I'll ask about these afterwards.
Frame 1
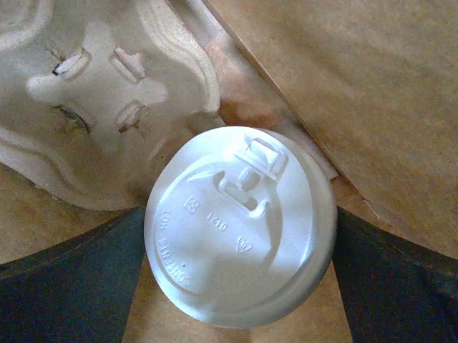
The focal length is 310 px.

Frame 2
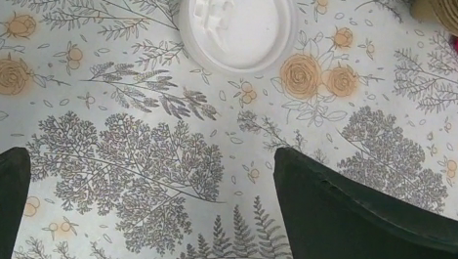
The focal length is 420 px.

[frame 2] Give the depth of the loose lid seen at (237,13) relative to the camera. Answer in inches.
12.8

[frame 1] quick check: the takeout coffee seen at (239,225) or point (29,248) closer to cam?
takeout coffee seen at (239,225)

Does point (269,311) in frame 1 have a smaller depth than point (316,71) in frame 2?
yes

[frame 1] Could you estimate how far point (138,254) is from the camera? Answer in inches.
5.4

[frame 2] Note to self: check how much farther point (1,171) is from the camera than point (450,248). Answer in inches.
1.8

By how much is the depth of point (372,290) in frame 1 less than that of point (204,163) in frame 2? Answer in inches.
9.8

